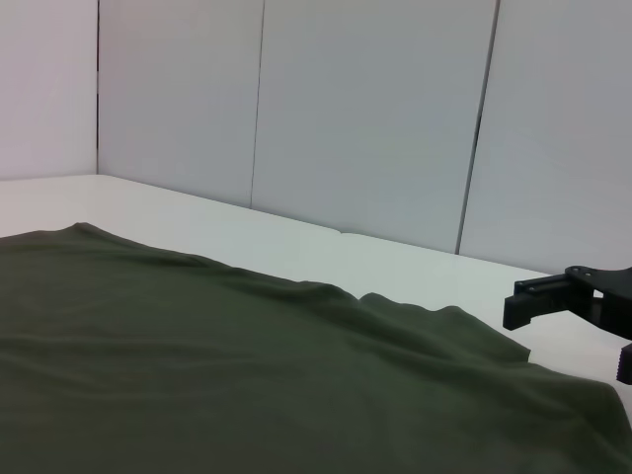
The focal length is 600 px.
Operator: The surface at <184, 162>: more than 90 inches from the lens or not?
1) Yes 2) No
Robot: 2
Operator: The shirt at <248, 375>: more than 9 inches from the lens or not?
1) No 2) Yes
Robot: 2
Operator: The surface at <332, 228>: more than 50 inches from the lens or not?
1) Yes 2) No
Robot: 2
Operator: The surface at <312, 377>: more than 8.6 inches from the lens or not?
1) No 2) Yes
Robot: 2
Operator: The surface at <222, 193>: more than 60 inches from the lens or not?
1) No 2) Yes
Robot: 1
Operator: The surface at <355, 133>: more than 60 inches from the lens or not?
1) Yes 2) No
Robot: 2
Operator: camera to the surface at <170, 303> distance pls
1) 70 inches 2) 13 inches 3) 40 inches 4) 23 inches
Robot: 4
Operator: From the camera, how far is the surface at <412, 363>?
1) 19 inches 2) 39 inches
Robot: 1
